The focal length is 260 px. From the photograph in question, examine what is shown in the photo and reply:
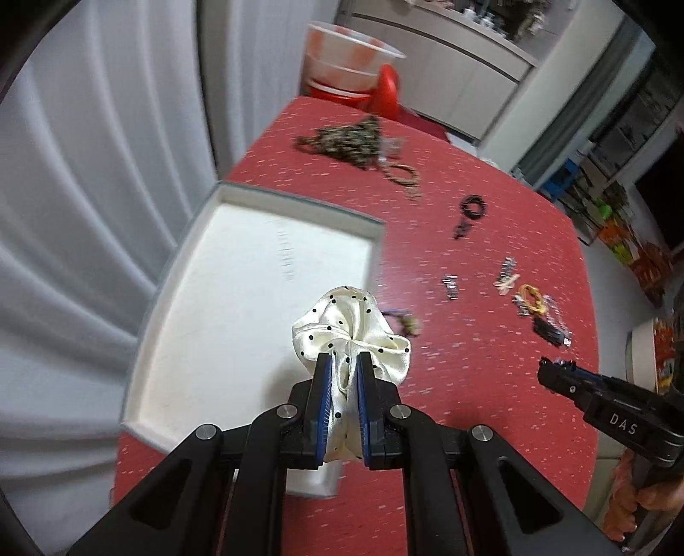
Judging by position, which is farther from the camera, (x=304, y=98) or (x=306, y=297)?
(x=304, y=98)

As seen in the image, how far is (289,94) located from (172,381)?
102.8 centimetres

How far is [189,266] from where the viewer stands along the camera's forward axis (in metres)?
0.26

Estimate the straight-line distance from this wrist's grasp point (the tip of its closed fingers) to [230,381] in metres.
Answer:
0.15

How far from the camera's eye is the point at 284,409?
0.08m

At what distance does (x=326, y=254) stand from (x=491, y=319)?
0.772 ft

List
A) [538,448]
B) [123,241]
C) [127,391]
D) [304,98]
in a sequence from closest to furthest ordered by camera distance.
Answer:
[127,391], [538,448], [123,241], [304,98]

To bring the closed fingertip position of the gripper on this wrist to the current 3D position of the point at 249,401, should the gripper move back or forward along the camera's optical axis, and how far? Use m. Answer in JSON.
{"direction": "forward", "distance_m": 0.094}

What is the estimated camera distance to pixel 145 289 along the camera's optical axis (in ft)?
1.29

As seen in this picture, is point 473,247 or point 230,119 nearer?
point 473,247

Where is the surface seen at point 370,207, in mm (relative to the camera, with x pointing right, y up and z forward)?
(36, 117, 347)

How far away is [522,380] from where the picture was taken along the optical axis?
0.30 meters

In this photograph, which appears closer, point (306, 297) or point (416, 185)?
point (306, 297)

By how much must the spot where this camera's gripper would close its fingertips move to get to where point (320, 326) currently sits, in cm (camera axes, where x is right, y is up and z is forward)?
(-1.3, 1.7, 1.5)

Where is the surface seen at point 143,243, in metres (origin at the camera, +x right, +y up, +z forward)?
(-0.365, 0.089, 0.375)

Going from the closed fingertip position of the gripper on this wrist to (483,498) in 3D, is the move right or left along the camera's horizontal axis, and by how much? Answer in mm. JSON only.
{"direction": "right", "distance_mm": 36}

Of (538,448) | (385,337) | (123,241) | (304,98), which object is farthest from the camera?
(304,98)

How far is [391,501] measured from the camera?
0.696 ft

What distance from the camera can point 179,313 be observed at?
0.24m

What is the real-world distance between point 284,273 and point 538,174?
5.915ft

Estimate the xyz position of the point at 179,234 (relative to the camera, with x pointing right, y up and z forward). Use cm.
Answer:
(-35.2, 12.6, 47.8)

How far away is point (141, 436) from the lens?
0.543ft

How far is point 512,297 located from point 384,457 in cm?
37.1

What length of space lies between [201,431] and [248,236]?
0.843 ft

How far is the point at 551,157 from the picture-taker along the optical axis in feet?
3.60

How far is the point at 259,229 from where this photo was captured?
29.5 cm

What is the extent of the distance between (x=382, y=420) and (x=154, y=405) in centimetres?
24.9
